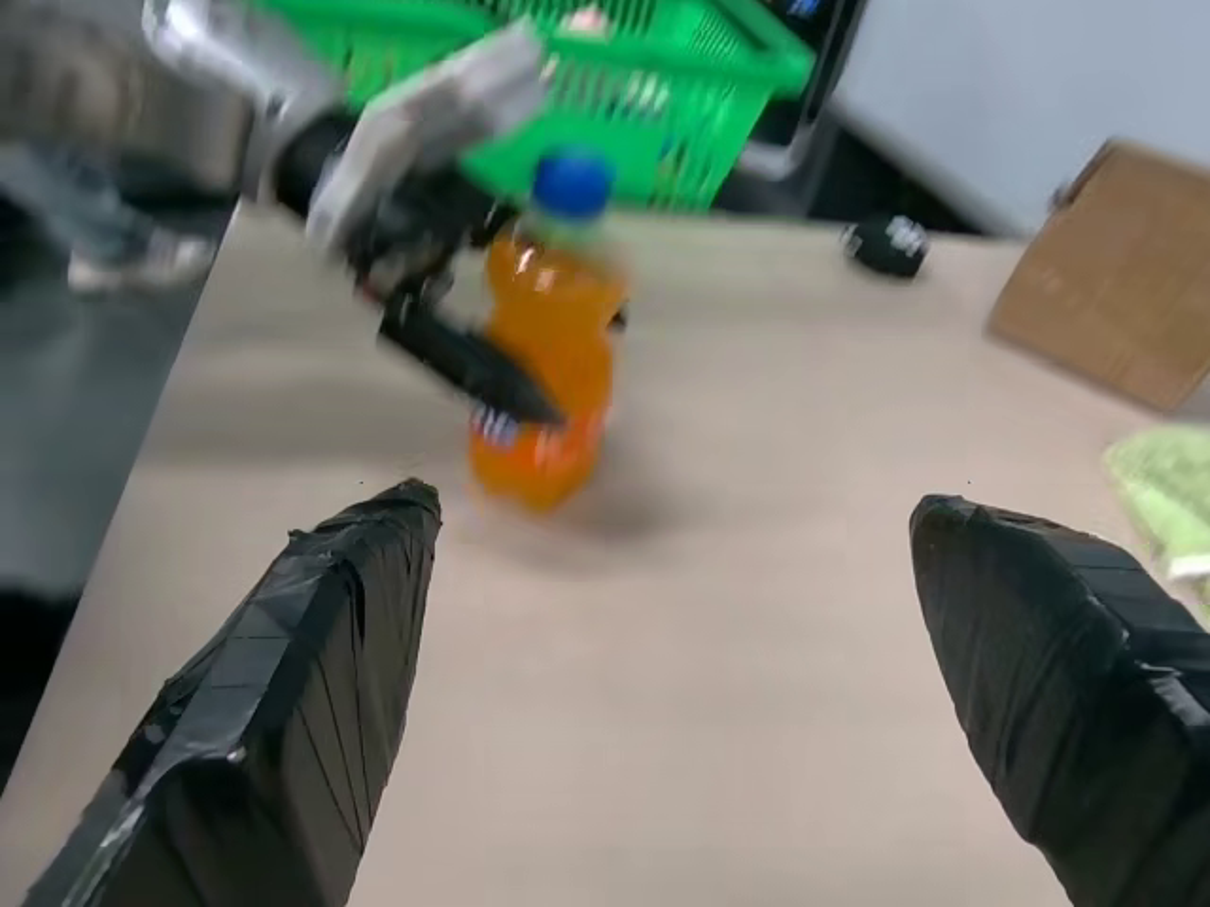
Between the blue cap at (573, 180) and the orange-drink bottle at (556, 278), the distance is 0.04 m.
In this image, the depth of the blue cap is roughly 0.27 m.
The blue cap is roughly 0.03 m across.
